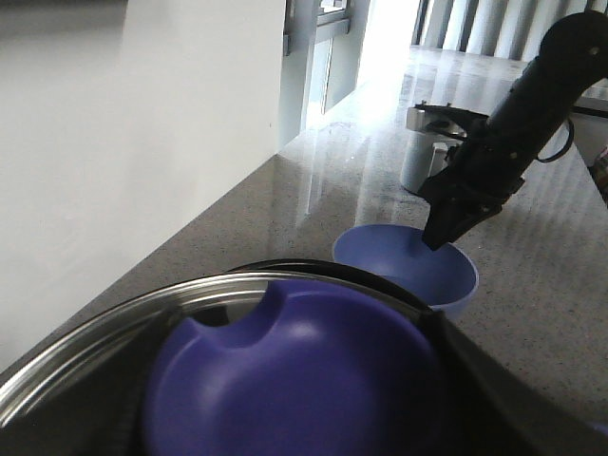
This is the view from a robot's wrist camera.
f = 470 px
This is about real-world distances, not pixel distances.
Q: distance the point at column 221, row 68 and the point at column 54, row 148
A: 0.265 m
Q: What distance is the point at column 490, row 427 from the camera at?
A: 0.073 m
Q: Let me know the depth of the point at column 54, row 148.
A: 0.372 m
Q: Which has the lower depth value, the point at column 186, row 92 or the point at column 257, row 366?
A: The point at column 257, row 366
Q: how far is the point at column 538, row 215 from the point at column 186, row 92 in real life
A: 0.571 m
Q: In terms of distance to the camera, which is greater: the point at column 269, row 91 or the point at column 221, row 68?
A: The point at column 269, row 91
Q: How far into the scene is the point at column 538, row 215, counting from the camera?
A: 0.753 m
